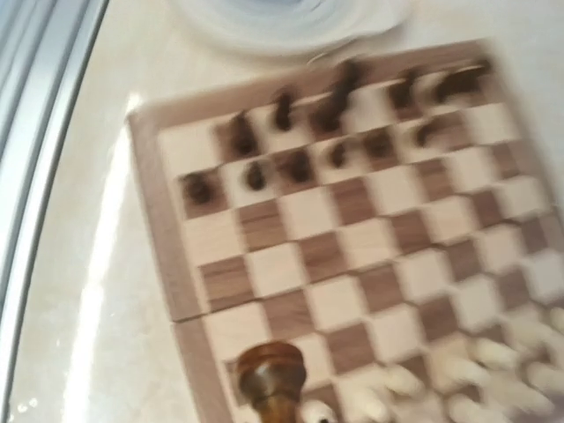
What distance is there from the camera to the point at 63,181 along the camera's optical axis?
0.295 m

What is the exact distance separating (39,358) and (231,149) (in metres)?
0.188

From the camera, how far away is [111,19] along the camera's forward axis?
328mm

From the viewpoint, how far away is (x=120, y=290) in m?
0.283

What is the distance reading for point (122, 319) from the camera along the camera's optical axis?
10.99 inches

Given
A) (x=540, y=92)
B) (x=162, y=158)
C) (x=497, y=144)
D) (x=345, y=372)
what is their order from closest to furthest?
1. (x=345, y=372)
2. (x=162, y=158)
3. (x=497, y=144)
4. (x=540, y=92)

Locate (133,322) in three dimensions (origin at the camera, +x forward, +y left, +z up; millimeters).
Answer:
(279, 93, -72)

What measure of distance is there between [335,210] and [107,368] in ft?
0.588

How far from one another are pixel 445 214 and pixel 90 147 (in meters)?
0.249

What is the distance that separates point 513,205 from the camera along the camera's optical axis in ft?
0.963

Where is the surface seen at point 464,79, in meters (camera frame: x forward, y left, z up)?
(0.314, -0.140, 0.099)

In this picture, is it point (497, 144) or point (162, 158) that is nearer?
point (162, 158)

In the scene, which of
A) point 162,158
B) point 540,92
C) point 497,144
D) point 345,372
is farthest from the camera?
point 540,92

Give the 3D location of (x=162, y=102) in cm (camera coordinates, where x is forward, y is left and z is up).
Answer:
(29.0, 7.7, 7.3)

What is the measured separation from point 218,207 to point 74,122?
13.1 centimetres

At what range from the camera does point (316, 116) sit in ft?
0.968

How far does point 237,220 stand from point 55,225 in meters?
0.128

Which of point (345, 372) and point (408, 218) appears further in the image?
point (408, 218)

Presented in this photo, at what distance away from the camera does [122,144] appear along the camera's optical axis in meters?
0.305

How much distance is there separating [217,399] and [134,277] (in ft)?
0.314

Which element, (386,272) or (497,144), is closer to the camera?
(386,272)

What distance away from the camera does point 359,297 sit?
0.270 meters

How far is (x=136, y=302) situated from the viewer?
282 mm
